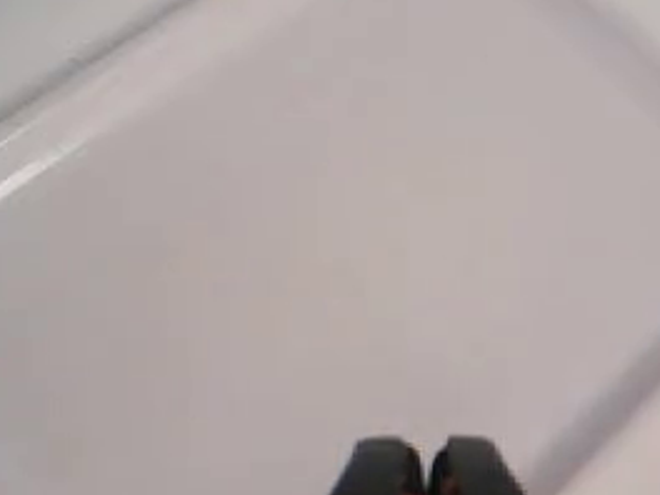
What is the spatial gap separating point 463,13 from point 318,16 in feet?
0.167

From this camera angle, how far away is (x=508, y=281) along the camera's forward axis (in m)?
0.382

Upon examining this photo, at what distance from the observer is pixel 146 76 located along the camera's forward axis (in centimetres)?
40.0

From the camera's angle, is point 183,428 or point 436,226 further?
point 436,226

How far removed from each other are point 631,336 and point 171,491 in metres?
0.147

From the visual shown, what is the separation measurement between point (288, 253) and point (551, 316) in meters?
0.084

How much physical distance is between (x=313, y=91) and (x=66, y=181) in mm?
85

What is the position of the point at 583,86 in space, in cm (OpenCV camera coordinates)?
(8.7, -5.6, 41.9)

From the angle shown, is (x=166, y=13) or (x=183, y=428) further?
(x=166, y=13)

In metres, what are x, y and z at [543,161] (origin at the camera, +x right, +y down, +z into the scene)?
(0.071, -0.029, 0.404)

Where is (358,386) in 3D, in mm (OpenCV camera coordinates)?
(9, 41, 362)

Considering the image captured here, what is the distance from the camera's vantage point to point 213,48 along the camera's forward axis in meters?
0.408

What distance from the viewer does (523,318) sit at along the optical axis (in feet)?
1.239

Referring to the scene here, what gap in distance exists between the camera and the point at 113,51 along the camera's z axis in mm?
401

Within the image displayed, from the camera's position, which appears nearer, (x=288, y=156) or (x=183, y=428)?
(x=183, y=428)

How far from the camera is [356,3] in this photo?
16.66 inches

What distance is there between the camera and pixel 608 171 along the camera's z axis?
40.5cm

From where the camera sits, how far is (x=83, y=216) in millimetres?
376

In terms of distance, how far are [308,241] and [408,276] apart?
0.107 feet

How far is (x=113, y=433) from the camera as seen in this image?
1.140ft

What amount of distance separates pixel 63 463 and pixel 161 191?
8.9cm
